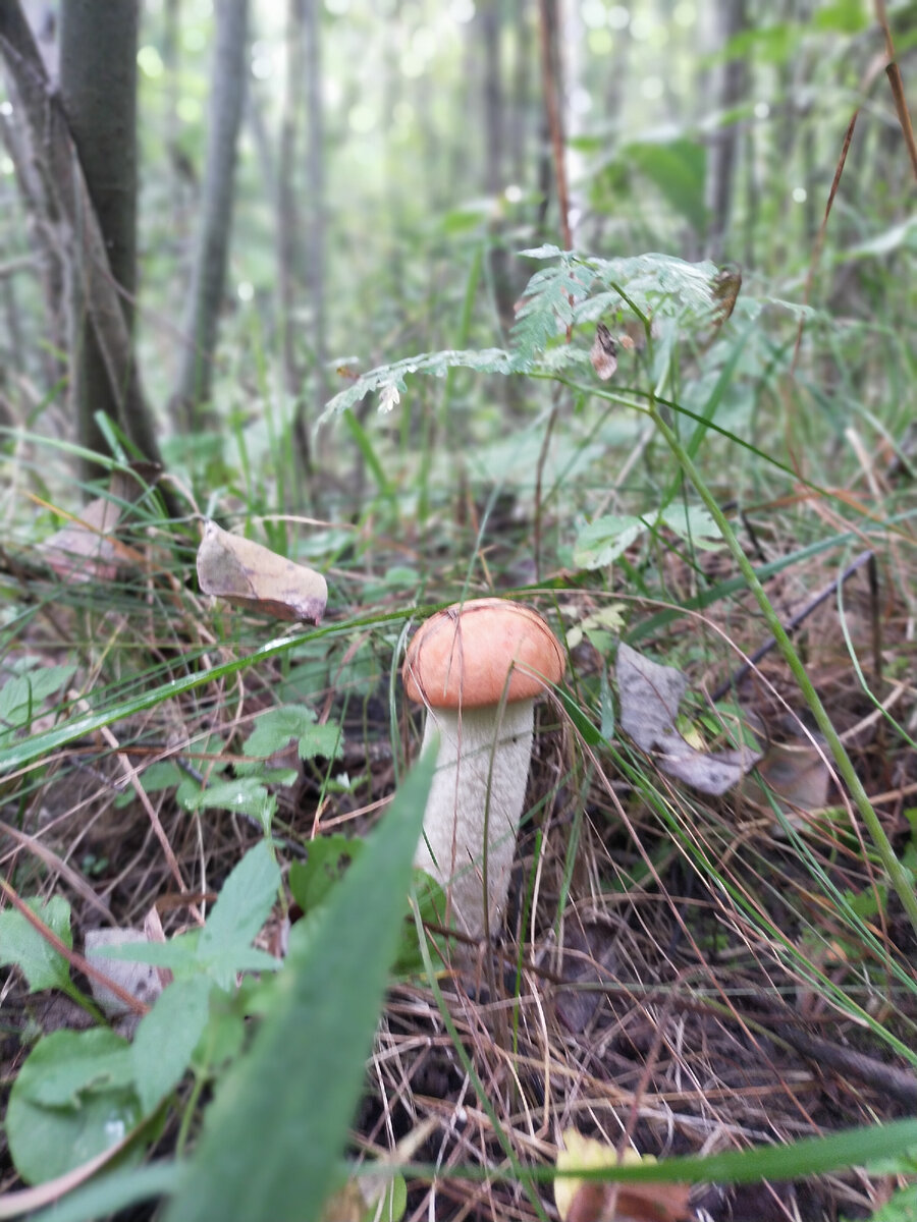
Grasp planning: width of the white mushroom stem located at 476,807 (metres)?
I'd estimate 0.037 m.
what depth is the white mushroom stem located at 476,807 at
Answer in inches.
Somewhere near 14.6 in.
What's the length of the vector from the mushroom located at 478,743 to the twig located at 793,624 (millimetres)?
174 mm
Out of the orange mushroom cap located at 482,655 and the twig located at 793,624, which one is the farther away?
It's the twig.
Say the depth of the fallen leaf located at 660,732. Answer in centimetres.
The camera is 37.7 cm from the fallen leaf located at 660,732.
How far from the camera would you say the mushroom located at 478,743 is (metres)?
That's 0.364 m.
